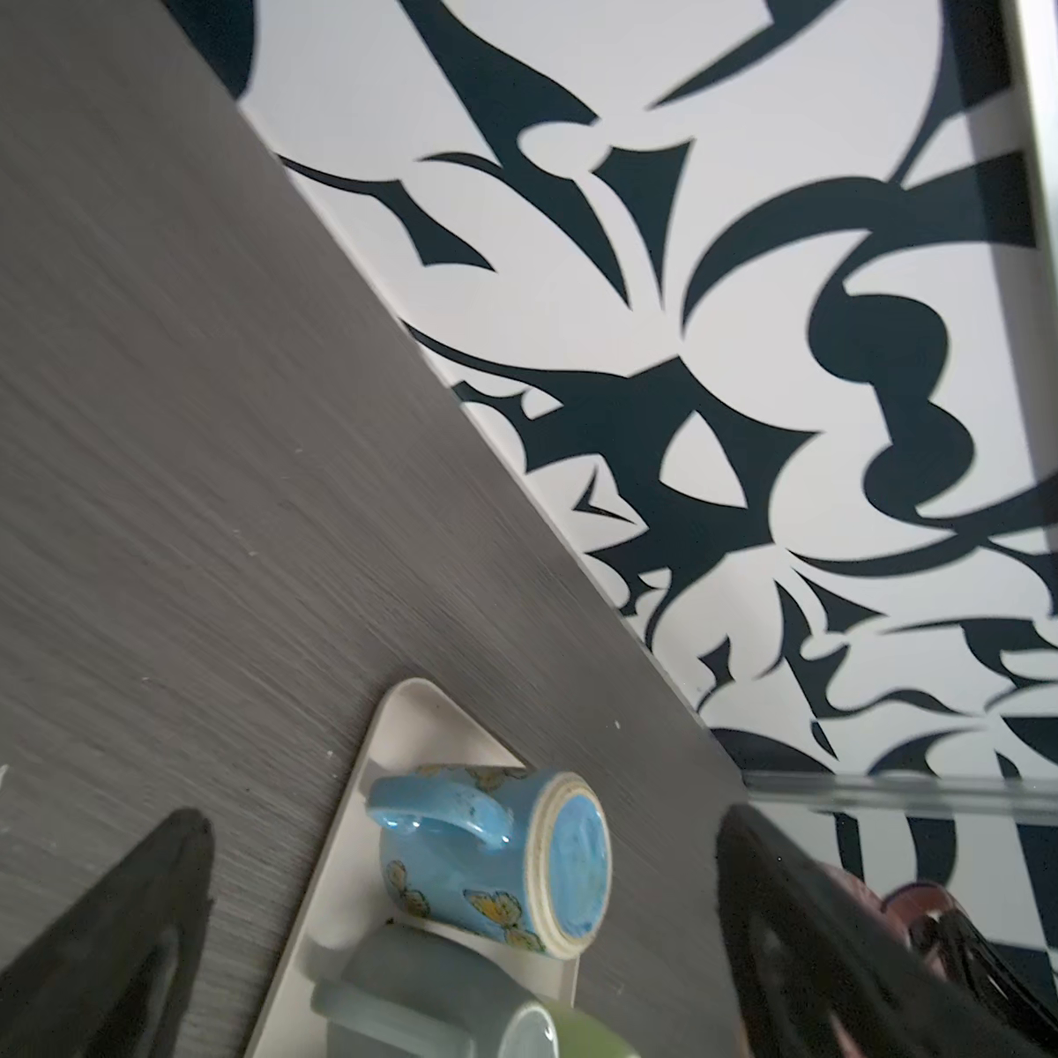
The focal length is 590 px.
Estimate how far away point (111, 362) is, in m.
0.299
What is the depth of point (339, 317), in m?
0.430
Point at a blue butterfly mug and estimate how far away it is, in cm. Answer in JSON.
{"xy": [492, 843], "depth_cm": 30.0}
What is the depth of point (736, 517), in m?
0.579
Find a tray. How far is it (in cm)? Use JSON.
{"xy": [421, 729], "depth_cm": 40.3}
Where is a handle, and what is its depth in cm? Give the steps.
Pixel: (410, 799)
Edge pixels: (368, 793), (512, 824)
Span in the image = √((512 − 368)² + (824 − 793)²) = 147 px
Real span ≈ 8.0 cm
Distance = focal length × real span / span in the image = 590 × 8.0 / 147 = 32.1 cm
